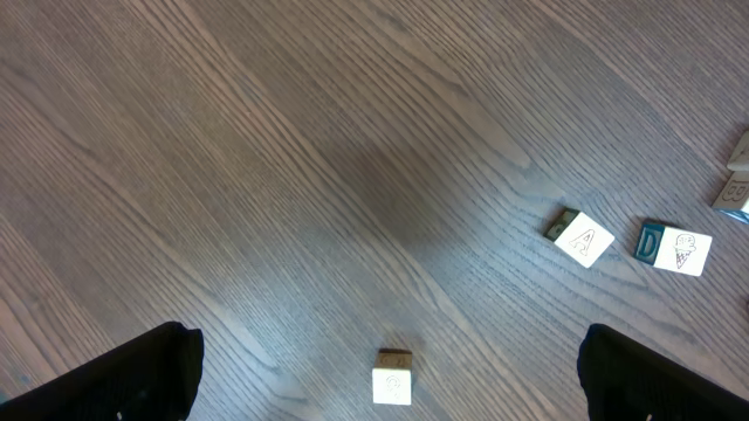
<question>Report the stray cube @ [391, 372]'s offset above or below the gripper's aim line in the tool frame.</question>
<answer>down 17.5 cm</answer>
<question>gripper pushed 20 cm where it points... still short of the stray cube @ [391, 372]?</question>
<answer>no</answer>
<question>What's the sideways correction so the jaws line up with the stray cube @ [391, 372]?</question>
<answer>right 1.3 cm</answer>
